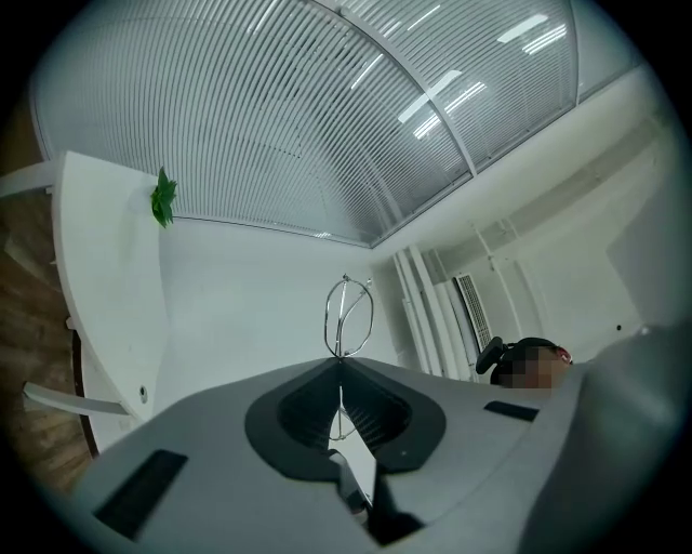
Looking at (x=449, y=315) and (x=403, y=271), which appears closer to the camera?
(x=449, y=315)

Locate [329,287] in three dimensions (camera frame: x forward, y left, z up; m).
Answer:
(1.339, 0.140, -0.088)

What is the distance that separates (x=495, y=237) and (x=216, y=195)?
7.654 feet

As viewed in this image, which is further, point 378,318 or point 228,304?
point 378,318

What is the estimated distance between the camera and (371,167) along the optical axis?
737 mm

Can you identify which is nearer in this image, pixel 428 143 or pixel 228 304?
pixel 428 143

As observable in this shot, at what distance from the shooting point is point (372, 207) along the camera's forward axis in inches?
40.33

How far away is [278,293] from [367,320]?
80.8 centimetres

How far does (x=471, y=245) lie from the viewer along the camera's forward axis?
156.3 cm

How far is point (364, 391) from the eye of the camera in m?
0.077

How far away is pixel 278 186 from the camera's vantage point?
72.7 centimetres

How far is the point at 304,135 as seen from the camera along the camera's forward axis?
524mm

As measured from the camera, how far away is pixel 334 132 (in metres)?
0.537

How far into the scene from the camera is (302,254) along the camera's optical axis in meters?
1.293

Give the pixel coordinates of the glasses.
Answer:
(349, 315)

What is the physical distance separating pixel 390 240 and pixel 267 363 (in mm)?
1313

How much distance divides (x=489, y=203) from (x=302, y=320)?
1.800m

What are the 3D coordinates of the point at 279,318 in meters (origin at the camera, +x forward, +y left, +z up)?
(1.011, 0.438, -0.276)
